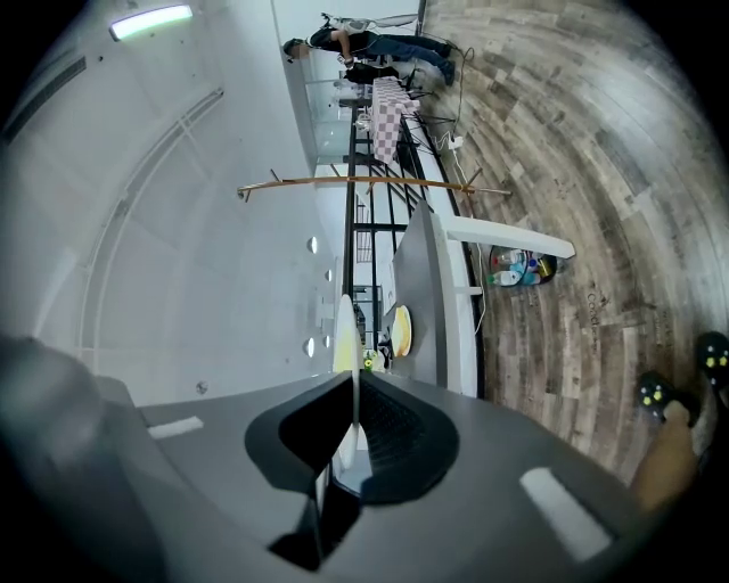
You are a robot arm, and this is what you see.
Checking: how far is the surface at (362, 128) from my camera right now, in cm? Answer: 148.7 cm
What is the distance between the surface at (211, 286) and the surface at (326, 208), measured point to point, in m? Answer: 3.884 m
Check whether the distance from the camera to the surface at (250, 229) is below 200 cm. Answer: no
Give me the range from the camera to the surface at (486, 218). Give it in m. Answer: 1.006 m
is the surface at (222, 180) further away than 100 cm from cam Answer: yes
